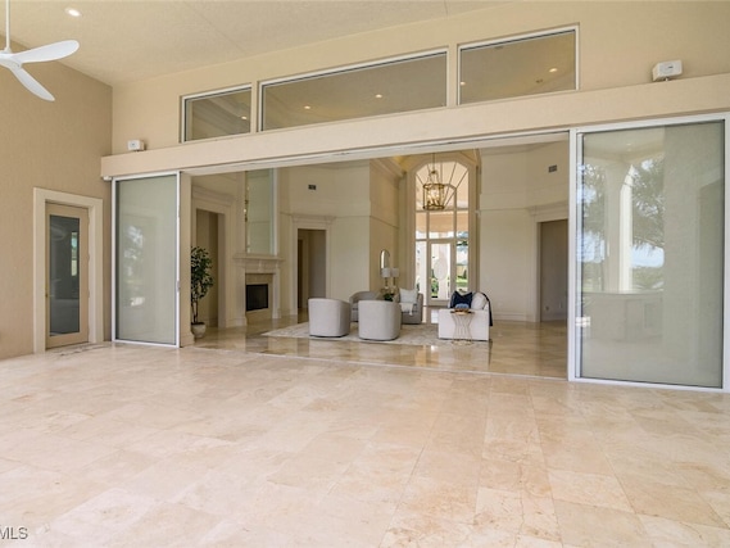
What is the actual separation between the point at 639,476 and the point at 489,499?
101cm

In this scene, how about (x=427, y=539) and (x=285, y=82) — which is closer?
(x=427, y=539)

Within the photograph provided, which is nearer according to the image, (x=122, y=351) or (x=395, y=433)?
(x=395, y=433)

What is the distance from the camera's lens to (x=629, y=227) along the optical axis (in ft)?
14.8

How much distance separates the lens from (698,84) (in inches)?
164

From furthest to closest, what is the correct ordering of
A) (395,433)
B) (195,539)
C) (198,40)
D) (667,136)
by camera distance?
(198,40) → (667,136) → (395,433) → (195,539)

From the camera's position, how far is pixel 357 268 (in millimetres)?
12367

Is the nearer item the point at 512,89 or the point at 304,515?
the point at 304,515

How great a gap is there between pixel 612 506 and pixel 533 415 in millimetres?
1376

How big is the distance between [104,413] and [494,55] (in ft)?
18.3

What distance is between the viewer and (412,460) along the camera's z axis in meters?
2.65

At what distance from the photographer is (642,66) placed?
4.42 metres

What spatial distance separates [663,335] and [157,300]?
22.3ft

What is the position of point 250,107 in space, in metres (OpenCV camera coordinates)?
(-1.68, -2.44, 5.96)

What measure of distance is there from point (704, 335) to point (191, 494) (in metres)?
4.86

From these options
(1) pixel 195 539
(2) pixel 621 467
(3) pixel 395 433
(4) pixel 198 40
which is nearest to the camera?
(1) pixel 195 539

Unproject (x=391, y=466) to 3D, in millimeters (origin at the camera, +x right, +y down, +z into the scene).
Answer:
(162, 1188, 2552)

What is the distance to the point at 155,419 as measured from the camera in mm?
3303

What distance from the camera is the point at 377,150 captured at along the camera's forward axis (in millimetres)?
5366

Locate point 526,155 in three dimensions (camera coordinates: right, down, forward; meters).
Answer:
(4.13, -3.03, 10.73)

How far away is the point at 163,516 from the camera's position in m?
1.99

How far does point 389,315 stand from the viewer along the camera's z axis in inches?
286

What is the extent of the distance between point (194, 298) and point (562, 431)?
6662 mm
